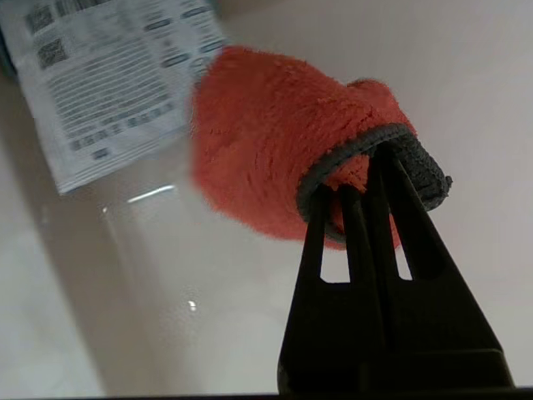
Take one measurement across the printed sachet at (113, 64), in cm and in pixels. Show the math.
Physical span ~ 10.9 cm
Edge pixels: (25, 96), (220, 27)
Span in pixels = sqrt((220 - 25)**2 + (96 - 27)**2) = 207 px
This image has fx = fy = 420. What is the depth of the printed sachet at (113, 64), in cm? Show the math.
Depth = focal length * physical span / span in pixels = 420 * 10.9 / 207 = 22.1 cm
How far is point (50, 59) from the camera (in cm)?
22.3
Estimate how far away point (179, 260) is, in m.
0.27
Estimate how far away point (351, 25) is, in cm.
26.6
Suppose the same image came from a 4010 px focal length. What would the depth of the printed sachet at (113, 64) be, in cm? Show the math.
Depth = focal length * physical span / span in pixels = 4010 * 10.9 / 207 = 211.2 cm
